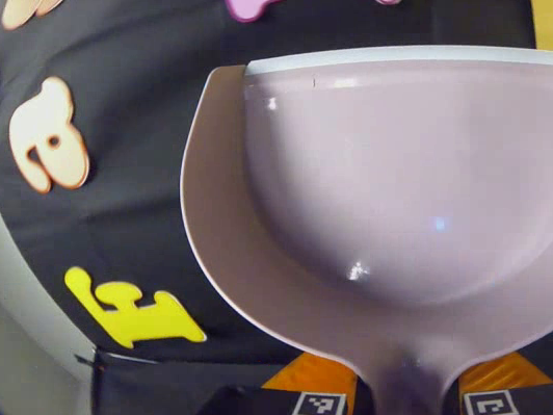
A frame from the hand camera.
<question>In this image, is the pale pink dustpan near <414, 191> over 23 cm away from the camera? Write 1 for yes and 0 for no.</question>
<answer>0</answer>
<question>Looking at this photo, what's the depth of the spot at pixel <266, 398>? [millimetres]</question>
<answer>79 mm</answer>
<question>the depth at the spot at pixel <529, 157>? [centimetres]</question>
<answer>11.0 cm</answer>
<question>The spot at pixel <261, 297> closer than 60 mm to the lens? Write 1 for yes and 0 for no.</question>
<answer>0</answer>
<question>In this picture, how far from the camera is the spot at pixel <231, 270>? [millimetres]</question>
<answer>131 mm</answer>
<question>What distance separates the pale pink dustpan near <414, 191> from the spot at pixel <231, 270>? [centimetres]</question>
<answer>8.4 cm</answer>
